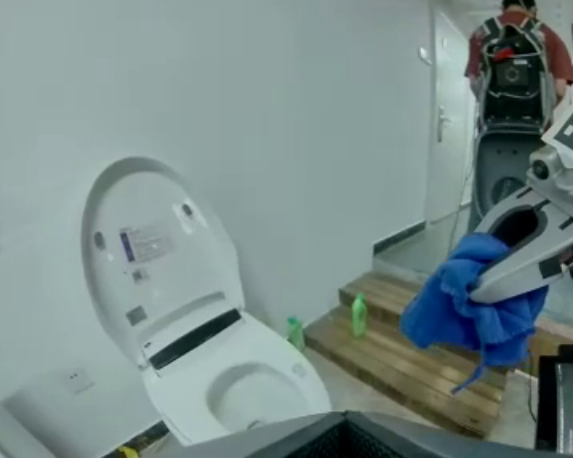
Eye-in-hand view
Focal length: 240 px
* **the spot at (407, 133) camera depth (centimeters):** 166.6
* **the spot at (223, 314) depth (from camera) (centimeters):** 77.3
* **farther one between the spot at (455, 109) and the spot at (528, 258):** spot at (455, 109)
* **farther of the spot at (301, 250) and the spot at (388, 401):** spot at (301, 250)
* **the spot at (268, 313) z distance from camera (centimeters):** 112.9
